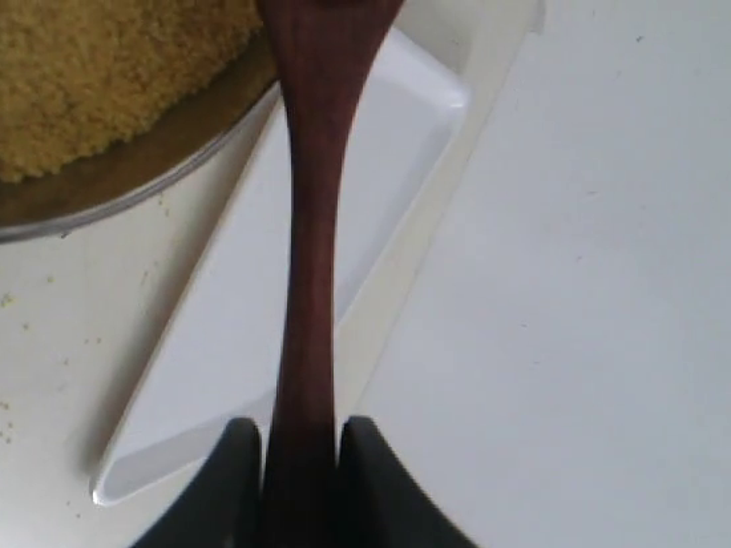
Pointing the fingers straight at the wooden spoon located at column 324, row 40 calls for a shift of 0 centimeters right and 7 centimeters up.
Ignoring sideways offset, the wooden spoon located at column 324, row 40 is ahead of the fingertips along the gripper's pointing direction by 1 centimeter.
